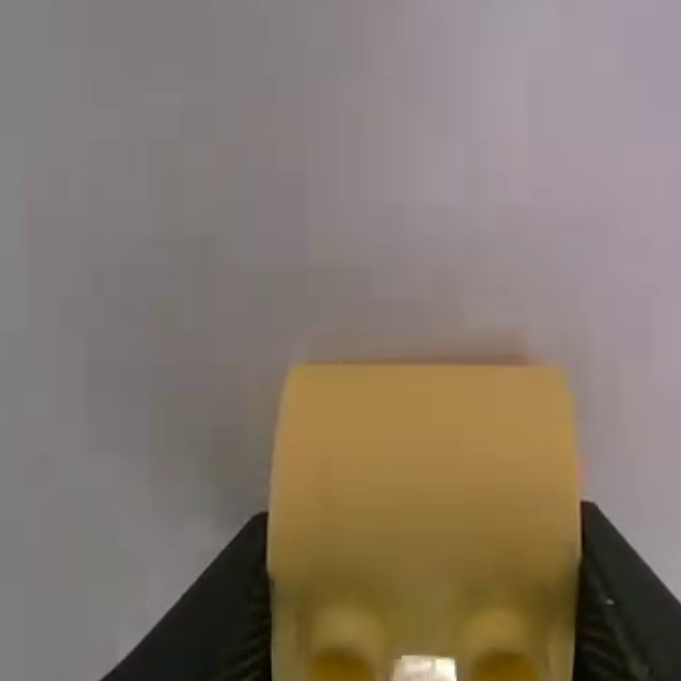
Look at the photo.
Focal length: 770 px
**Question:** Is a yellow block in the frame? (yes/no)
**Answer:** Yes

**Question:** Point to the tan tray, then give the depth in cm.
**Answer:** Can't see any tan tray

